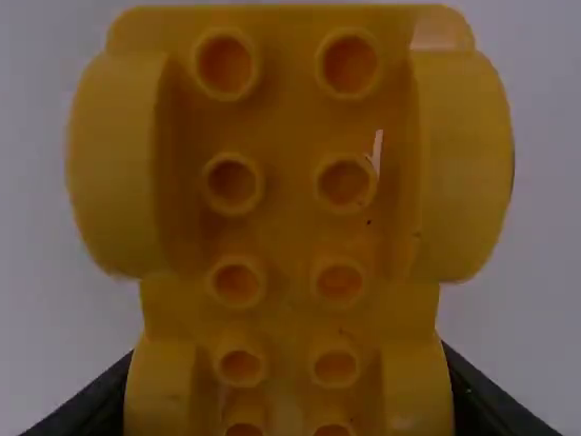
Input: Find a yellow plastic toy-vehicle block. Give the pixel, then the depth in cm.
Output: (x=284, y=157), 6.2 centimetres
